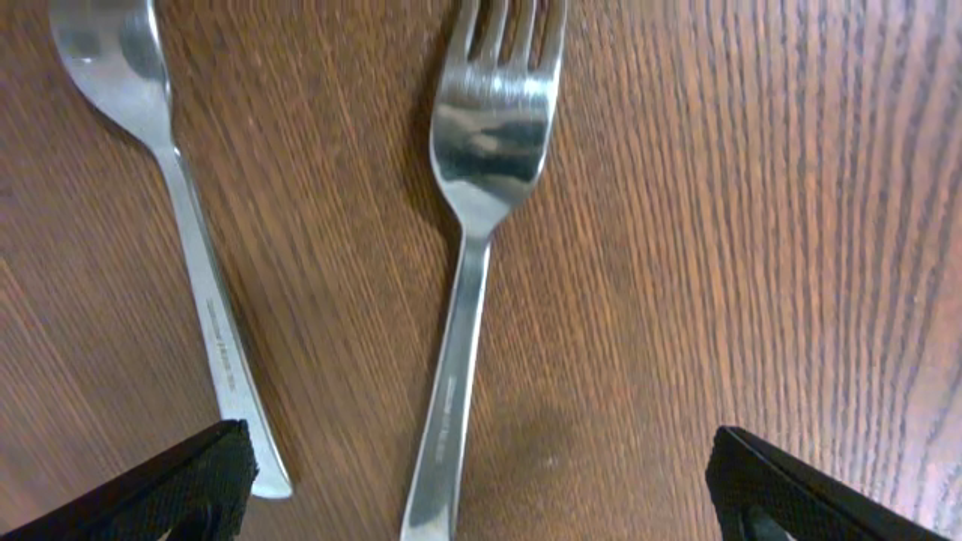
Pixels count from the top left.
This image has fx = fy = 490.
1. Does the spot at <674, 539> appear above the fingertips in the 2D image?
No.
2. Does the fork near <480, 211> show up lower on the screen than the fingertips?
No.
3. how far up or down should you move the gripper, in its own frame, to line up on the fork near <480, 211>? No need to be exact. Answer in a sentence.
The TCP, moving up or down in gripper coordinates to center on the fork near <480, 211>, needs to go 3 cm up.
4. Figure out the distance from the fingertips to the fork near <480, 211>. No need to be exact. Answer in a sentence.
From the fingertips, the distance to the fork near <480, 211> comes to 6 cm.
